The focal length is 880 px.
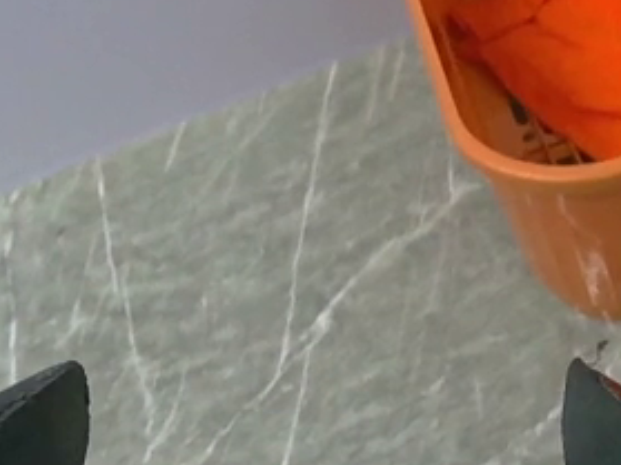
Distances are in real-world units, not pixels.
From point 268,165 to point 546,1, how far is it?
258mm

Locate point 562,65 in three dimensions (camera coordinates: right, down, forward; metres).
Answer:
(0.181, -0.120, 0.628)

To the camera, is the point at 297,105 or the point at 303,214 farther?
the point at 297,105

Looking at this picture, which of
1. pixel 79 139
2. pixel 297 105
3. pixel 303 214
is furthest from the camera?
pixel 79 139

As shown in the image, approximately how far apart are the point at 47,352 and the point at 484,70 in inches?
16.46

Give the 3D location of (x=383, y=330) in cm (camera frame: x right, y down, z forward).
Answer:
(5.0, 6.7, 59.5)

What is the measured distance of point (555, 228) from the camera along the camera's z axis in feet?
1.474

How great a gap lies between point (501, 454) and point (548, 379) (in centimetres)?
5.6

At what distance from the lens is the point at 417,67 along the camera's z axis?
0.745 metres

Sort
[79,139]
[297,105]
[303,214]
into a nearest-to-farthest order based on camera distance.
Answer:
[303,214]
[297,105]
[79,139]

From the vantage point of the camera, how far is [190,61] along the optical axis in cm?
78.2

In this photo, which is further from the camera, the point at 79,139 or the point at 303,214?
the point at 79,139

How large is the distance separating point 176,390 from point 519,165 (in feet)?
1.077

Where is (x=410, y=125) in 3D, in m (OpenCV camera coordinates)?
(0.081, -0.085, 0.705)

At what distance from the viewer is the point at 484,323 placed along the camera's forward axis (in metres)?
0.566

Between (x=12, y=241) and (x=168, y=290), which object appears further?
(x=12, y=241)

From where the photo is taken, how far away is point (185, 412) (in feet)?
2.027

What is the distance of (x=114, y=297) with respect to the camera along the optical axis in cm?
71.6

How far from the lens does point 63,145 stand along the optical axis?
33.01 inches

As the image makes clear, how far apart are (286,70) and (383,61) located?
0.091 metres

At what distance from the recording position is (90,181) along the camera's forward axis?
0.824 metres

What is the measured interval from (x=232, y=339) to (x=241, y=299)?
35 millimetres

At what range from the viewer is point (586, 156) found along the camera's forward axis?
590 millimetres
